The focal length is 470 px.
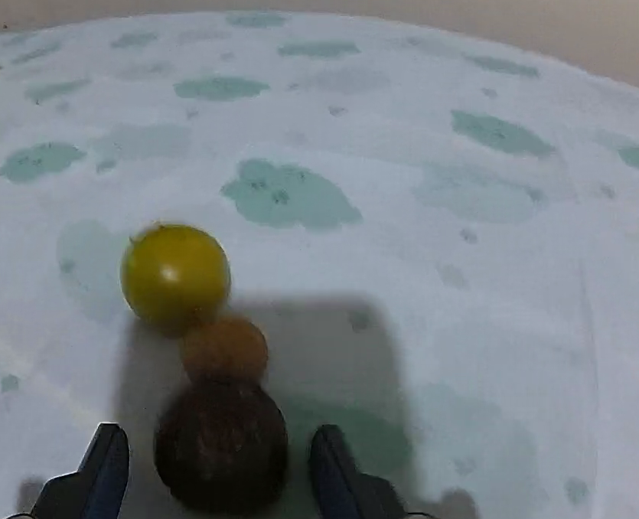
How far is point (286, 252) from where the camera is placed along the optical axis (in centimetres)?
18.4

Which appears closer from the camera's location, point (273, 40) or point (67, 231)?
point (67, 231)

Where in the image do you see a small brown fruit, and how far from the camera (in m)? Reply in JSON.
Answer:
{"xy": [226, 351], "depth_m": 0.125}

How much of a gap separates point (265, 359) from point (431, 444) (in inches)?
2.16

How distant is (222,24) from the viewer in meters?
0.44

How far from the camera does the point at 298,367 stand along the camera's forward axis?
0.15m

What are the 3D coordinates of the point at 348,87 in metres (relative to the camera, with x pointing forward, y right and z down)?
(0.302, 0.023, -0.114)

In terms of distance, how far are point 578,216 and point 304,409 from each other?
0.544ft

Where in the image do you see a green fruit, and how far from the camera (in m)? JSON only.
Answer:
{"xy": [176, 275], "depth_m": 0.137}

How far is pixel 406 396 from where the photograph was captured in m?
0.14

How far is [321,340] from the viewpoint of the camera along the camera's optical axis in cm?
15.4

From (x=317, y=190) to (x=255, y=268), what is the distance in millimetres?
56

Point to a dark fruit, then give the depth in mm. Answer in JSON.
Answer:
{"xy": [220, 455], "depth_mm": 102}

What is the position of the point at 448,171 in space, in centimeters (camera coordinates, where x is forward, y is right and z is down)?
(22.8, 6.5, -4.4)

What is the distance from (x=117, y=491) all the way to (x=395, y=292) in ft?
0.37

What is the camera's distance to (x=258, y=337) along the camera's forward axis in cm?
13.1

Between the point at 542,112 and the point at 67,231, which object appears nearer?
the point at 67,231

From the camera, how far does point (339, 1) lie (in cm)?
62.5

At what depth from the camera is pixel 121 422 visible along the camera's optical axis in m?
0.13

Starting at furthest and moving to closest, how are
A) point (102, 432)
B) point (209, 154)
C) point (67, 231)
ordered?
1. point (209, 154)
2. point (67, 231)
3. point (102, 432)
